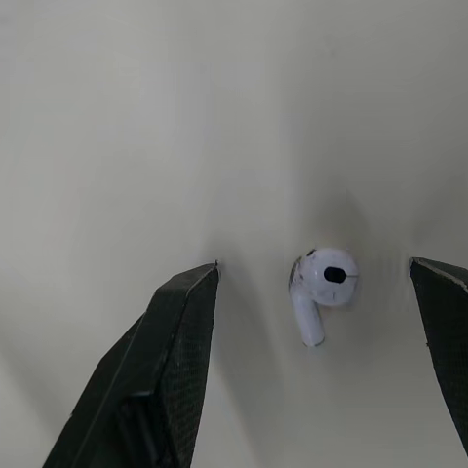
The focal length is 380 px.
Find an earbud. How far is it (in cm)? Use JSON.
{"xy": [321, 282], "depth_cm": 9.8}
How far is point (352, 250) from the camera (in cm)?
10.0
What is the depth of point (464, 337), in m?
0.073
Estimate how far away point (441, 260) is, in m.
0.103
